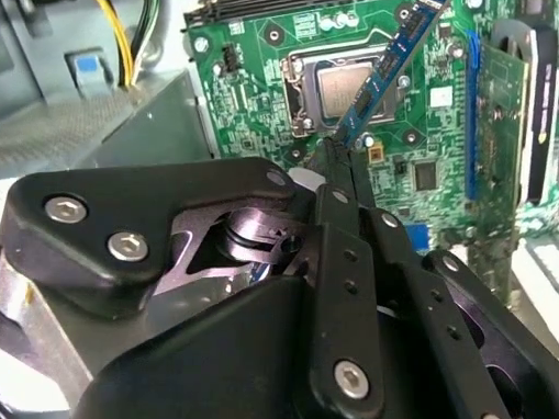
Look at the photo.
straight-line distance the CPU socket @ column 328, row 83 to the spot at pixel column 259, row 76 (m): 0.042
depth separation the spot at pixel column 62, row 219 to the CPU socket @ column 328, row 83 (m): 0.180
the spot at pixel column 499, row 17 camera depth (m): 0.233
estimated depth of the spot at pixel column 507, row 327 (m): 0.105
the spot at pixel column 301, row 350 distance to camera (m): 0.072
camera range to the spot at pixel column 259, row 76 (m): 0.261
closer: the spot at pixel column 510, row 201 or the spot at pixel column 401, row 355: spot at pixel column 401, row 355
